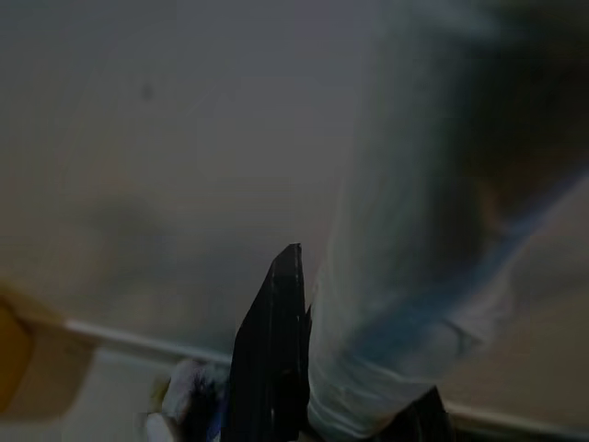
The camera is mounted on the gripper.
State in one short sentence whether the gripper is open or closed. It's too dark and blocked from view to tell whether the gripper is open or closed.
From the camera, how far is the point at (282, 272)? 91 millimeters
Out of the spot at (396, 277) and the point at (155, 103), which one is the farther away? the point at (155, 103)
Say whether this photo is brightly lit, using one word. No
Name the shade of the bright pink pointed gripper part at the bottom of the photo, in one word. Black
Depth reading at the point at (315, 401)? 65 millimeters
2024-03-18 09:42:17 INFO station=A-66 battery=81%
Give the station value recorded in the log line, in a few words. Station A-66
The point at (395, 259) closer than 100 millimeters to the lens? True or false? true
